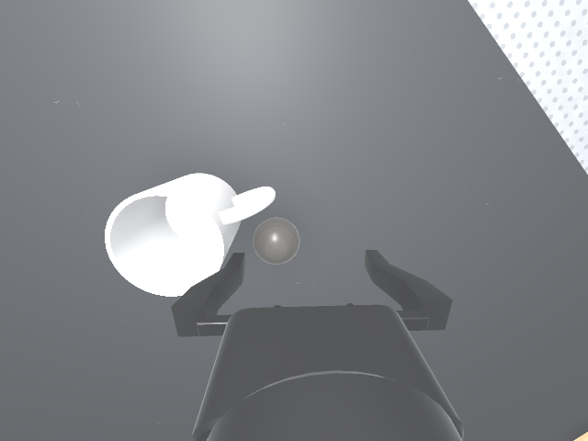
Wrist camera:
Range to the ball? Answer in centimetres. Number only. 19.7
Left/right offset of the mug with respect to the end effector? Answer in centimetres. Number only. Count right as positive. -11.3
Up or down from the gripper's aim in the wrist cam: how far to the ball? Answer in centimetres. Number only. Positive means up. +0.5
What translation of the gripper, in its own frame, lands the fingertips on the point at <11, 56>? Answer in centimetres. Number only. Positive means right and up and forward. [-21.5, +13.8, +6.1]
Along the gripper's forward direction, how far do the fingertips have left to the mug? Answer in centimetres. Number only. 5.3
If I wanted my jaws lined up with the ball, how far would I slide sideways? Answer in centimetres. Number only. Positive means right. -2.2
